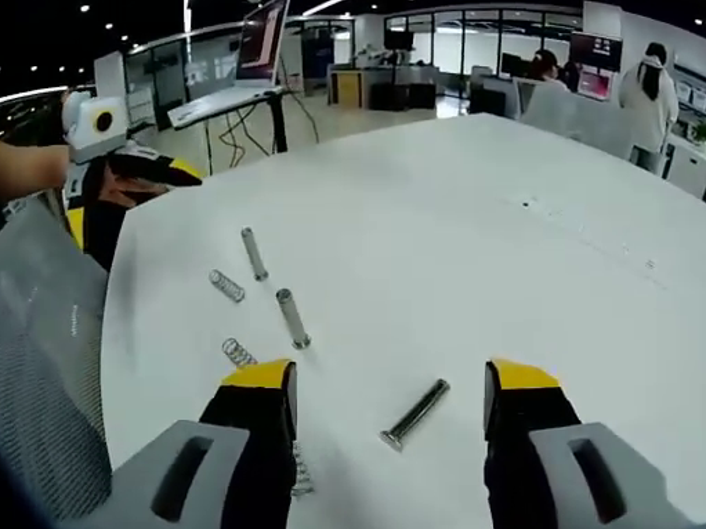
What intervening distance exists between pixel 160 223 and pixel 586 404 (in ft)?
2.038

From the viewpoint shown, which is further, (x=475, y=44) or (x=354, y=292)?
(x=475, y=44)

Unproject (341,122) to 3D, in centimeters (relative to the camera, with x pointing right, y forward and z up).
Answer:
(-19.0, 383.0, 201.9)

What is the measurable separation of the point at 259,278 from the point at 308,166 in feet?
1.105

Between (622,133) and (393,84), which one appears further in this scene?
(393,84)

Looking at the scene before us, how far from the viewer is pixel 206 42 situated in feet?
12.268

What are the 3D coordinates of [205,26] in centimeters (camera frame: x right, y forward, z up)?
(-304.2, 368.8, 442.3)

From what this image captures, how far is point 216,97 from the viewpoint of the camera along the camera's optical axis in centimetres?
66.2

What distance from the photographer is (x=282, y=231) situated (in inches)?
14.93

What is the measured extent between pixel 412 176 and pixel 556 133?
75.8 cm

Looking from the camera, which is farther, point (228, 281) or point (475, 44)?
point (475, 44)

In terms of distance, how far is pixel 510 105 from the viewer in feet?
11.247

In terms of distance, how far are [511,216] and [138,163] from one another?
488mm

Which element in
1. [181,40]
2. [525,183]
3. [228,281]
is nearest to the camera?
[228,281]

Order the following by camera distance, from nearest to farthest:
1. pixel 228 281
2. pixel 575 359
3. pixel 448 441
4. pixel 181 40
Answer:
1. pixel 448 441
2. pixel 575 359
3. pixel 228 281
4. pixel 181 40

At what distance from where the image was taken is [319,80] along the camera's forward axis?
4.879m

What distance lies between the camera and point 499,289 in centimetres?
26.3

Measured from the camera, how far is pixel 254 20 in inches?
22.86

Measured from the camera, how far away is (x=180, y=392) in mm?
199

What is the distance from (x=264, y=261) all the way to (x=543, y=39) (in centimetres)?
545.1

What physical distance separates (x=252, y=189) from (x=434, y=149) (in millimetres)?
401

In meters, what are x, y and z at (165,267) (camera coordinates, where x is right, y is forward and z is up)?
(-0.255, 0.337, -0.009)

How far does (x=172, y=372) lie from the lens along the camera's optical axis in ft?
0.707
